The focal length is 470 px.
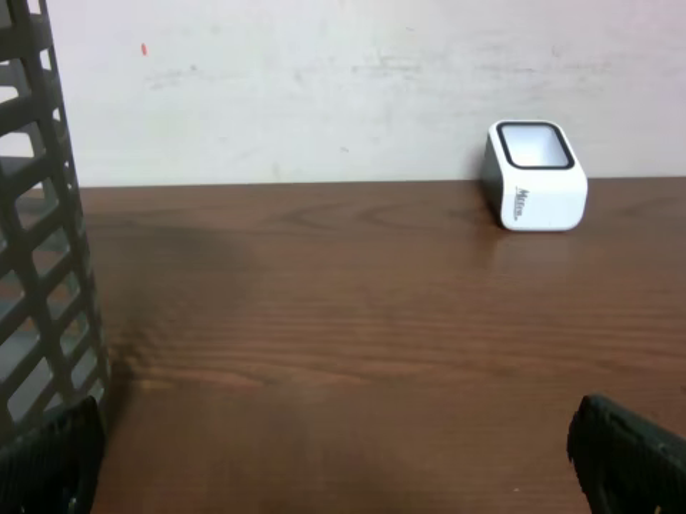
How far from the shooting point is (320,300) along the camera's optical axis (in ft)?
1.306

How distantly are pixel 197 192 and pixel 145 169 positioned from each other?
76 mm

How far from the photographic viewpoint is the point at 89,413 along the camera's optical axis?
0.290 feet

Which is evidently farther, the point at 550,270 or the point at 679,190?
the point at 679,190

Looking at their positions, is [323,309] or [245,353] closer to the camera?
[245,353]

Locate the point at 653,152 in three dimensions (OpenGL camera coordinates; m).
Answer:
(0.406, 0.137, -0.603)

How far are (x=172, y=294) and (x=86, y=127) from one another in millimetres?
294

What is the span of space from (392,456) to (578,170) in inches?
13.80

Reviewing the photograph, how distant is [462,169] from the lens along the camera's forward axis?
0.600 metres

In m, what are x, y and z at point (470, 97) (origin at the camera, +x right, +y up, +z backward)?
(0.152, 0.190, -0.552)

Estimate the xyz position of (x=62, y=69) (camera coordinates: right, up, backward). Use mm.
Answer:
(-322, 215, -526)

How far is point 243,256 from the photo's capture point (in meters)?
0.456

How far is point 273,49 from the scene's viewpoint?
1.699 feet

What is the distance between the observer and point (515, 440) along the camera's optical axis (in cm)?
28.1

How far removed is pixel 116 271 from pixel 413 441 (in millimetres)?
316

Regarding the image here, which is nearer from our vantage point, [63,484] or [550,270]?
[63,484]

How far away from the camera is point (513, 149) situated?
0.489m

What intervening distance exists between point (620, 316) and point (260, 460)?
302 millimetres

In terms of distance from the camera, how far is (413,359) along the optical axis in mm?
339

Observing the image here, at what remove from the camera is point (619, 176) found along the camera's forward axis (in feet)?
2.032

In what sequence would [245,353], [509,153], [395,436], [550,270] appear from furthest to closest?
[509,153]
[550,270]
[245,353]
[395,436]

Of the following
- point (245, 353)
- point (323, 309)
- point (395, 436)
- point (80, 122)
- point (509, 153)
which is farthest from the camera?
point (80, 122)

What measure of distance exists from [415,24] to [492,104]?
13.3cm
